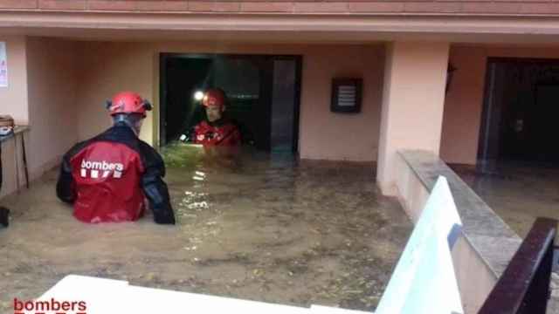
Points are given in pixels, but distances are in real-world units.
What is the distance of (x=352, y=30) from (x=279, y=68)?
320cm

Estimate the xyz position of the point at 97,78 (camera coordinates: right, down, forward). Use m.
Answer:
(-2.72, -1.17, 8.42)

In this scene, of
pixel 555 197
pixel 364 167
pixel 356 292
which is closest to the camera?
pixel 356 292

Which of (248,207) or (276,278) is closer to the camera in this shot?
(276,278)

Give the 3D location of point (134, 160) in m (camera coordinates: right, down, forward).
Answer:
(-1.26, 0.03, 4.90)

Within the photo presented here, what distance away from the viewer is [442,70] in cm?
596

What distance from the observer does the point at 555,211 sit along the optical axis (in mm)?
5867

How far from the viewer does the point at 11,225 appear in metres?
4.84

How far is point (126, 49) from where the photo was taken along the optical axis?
8.41 meters

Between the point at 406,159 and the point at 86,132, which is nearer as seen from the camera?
the point at 406,159

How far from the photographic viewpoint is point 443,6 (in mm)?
5215

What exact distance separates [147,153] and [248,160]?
317 cm

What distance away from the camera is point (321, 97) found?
8344mm

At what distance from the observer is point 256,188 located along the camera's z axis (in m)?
6.41

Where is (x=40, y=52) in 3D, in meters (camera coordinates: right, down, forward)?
(-2.83, -1.24, 6.68)

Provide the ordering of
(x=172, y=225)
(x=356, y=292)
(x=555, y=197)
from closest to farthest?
(x=356, y=292) → (x=172, y=225) → (x=555, y=197)

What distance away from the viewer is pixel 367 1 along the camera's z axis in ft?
17.4

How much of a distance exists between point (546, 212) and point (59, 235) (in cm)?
467

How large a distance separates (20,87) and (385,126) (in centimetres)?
411

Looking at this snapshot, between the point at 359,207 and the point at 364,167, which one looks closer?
the point at 359,207

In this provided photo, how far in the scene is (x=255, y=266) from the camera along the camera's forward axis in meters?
4.07

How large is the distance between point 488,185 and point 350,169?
1.79 metres

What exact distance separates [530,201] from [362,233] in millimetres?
2434
